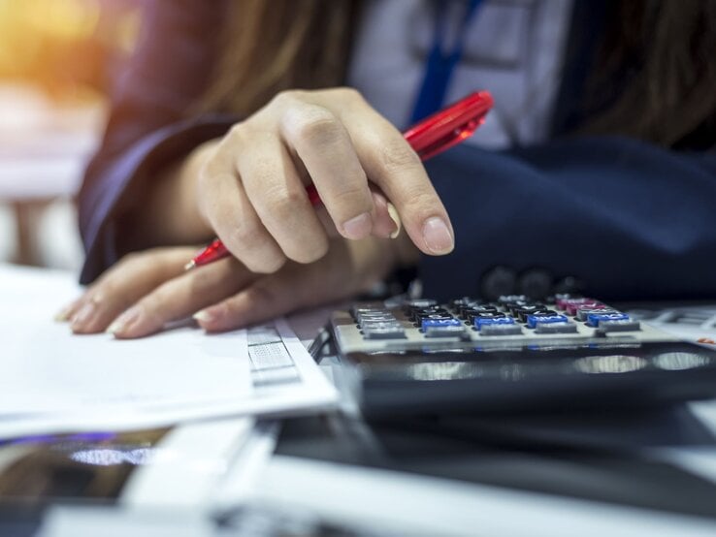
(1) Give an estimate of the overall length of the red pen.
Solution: 0.150 m.
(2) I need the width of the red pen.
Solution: 0.013 m.
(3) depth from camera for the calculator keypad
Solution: 0.382 m.
